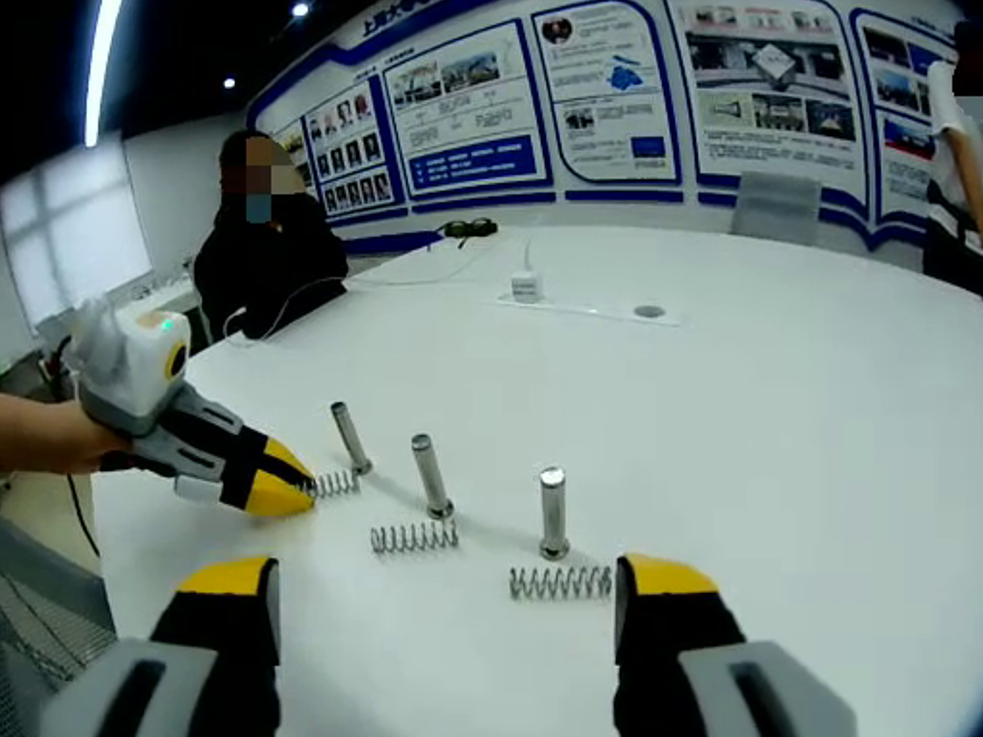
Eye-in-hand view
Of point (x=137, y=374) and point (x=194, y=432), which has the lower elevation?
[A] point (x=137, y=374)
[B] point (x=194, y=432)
B
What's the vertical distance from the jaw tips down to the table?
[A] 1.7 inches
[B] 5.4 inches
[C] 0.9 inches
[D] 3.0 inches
D
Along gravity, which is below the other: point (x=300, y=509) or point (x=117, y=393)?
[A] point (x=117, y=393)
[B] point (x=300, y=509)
B
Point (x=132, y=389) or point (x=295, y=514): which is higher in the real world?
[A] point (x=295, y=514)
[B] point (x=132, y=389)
B
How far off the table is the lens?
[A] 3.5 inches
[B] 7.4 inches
B
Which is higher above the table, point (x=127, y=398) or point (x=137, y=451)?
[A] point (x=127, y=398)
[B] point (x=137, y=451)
A
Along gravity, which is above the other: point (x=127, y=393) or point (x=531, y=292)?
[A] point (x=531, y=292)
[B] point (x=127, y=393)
B
